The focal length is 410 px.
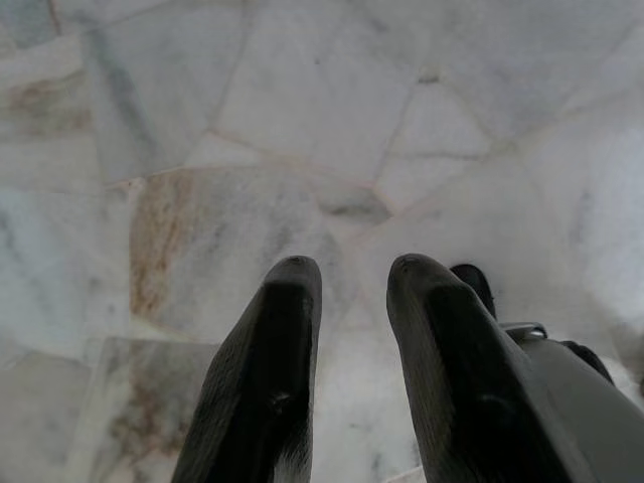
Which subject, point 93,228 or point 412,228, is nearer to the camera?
point 412,228

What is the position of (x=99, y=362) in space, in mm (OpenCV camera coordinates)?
(-450, 243, 811)

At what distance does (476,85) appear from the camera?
0.66 meters

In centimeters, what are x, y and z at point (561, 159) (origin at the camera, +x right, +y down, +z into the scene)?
(36.5, -12.5, 62.8)

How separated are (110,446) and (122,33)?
2.726 ft

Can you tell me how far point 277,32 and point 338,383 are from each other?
62.6 cm

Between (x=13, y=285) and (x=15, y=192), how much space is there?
19.8 centimetres

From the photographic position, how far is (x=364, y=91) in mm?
692

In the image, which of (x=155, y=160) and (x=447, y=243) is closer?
(x=447, y=243)

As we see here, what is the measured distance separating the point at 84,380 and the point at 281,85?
0.70m

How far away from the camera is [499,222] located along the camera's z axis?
0.64m

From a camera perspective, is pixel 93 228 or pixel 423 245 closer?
pixel 423 245

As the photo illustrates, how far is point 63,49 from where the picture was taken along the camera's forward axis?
33.88 inches

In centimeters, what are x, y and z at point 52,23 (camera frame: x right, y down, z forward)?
(-57.8, -46.1, 86.7)

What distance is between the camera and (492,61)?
65.2cm

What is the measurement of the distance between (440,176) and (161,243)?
20.45 inches

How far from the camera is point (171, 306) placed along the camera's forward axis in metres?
0.77

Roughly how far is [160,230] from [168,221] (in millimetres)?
24

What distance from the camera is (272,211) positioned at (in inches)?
28.42

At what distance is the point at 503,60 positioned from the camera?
649mm

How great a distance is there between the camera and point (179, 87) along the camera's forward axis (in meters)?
0.78
